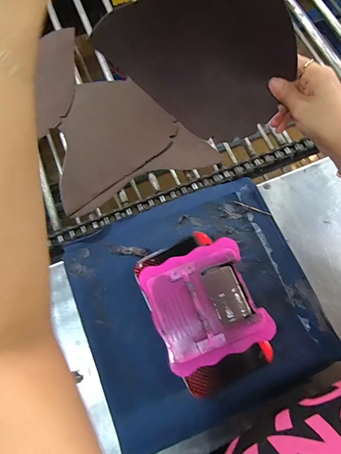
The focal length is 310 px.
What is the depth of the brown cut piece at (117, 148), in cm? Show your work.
Edges: (86, 83), (86, 214)
Real span ~ 22.9 cm
Apparent span = 214 - 83 = 131 px
Depth = focal length * real span / apparent span = 310 * 22.9 / 131 = 54.2 cm
